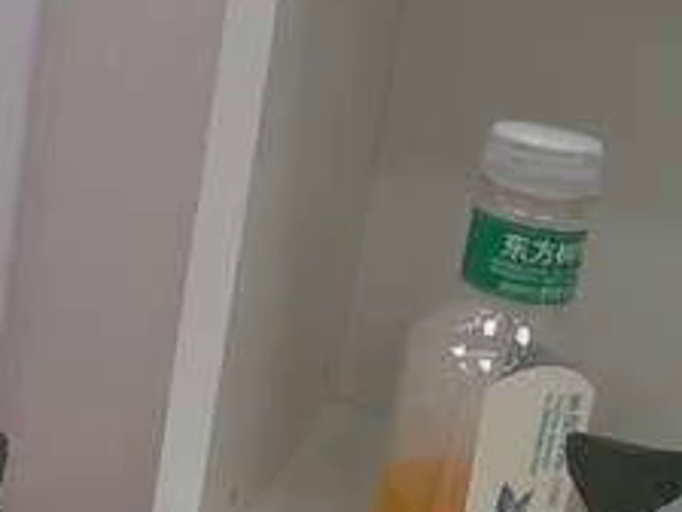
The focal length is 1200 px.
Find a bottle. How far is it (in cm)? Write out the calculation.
Position in the image: (488, 406)
Endpoints: (409, 332), (565, 360)
Apparent size = sqrt((565 - 409)^2 + (360 - 332)^2) = 158 px
Real size ≈ 5.5 cm
Distance = focal length * real size / apparent size = 1200 * 5.5 / 158 = 41.8 cm
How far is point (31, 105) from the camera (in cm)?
71.4
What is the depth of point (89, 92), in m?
0.711
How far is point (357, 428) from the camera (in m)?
0.651
